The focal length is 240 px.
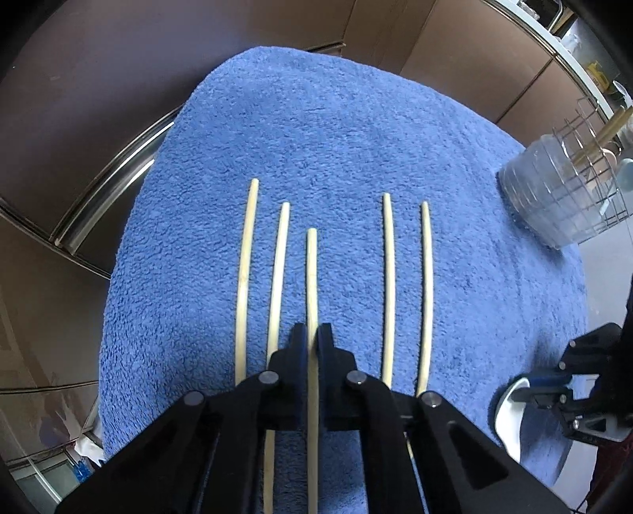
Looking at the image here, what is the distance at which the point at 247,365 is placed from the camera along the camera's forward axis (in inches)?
4.46

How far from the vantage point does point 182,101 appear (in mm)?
195

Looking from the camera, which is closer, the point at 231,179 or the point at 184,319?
the point at 184,319

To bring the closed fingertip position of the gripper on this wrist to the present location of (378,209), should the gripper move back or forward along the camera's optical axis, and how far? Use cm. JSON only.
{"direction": "forward", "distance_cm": 2.4}

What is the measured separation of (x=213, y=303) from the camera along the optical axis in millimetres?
120

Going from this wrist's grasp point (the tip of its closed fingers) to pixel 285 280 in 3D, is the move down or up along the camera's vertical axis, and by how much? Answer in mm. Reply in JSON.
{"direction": "up", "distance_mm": 27}

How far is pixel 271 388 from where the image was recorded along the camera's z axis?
0.238ft

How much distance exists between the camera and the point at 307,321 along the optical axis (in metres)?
0.124

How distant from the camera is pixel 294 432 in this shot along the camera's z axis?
0.349 feet

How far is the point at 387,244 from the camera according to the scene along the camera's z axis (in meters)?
0.145

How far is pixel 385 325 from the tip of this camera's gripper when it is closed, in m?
0.041

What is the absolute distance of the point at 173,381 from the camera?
0.103 m

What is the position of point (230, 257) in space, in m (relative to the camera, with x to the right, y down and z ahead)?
(-0.046, -0.005, 0.129)

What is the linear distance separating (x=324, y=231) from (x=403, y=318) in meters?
0.070

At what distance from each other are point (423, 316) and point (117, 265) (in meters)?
0.194

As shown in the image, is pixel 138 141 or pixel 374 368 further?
pixel 138 141

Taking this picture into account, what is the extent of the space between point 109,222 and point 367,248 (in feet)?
0.912

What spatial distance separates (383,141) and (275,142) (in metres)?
0.089

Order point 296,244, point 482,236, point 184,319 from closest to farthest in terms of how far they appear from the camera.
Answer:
point 184,319, point 296,244, point 482,236

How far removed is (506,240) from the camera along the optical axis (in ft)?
0.569

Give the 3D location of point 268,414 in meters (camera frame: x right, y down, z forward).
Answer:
(-0.014, 0.045, 0.063)

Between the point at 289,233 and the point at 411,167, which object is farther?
the point at 411,167

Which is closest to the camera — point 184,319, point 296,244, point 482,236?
point 184,319

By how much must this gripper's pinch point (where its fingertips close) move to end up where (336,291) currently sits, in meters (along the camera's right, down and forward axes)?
(0.013, -0.021, 0.002)

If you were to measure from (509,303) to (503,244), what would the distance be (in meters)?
0.055

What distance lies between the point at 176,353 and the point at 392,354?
0.119 metres

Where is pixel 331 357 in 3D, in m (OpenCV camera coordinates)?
(0.007, 0.036, 0.090)
